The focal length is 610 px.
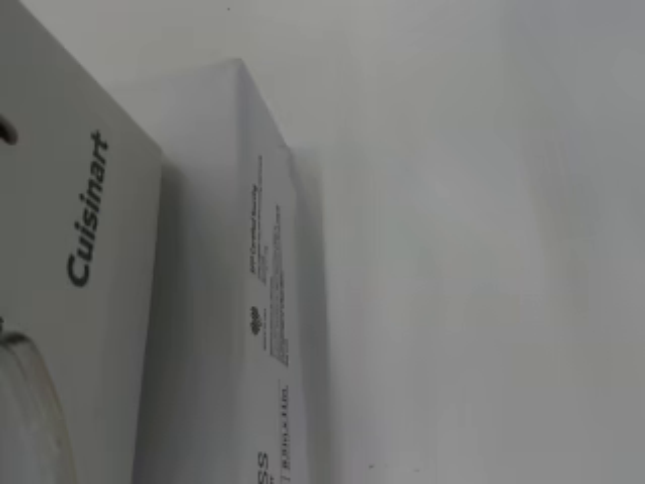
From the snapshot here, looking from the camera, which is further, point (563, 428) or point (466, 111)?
point (466, 111)

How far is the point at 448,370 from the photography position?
0.205 meters

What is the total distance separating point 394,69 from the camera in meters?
0.271

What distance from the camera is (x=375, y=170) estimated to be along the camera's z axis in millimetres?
250

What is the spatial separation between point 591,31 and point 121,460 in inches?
9.24

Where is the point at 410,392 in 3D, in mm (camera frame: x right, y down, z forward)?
(28, 50, 206)

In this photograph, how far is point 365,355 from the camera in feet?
0.706

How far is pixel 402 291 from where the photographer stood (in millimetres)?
223

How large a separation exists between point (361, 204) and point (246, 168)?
59 millimetres

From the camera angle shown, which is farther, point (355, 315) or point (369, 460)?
point (355, 315)

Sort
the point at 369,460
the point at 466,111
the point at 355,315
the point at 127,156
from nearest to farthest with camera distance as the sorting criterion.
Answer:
the point at 127,156, the point at 369,460, the point at 355,315, the point at 466,111

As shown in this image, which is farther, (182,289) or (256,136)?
(256,136)

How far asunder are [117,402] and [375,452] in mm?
90

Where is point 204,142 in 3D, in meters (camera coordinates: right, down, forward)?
(-0.040, -0.033, 0.205)

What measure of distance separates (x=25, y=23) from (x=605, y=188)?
0.189 metres

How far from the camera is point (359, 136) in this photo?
0.852ft

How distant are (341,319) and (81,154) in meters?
0.109

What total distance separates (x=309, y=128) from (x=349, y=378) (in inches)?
4.48

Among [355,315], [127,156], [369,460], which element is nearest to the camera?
[127,156]

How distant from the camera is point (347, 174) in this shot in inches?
9.95

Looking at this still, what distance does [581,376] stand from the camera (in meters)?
0.194

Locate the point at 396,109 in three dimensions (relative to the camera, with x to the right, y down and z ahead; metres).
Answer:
(0.030, -0.056, 0.261)

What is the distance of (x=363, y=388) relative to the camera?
21.0 cm
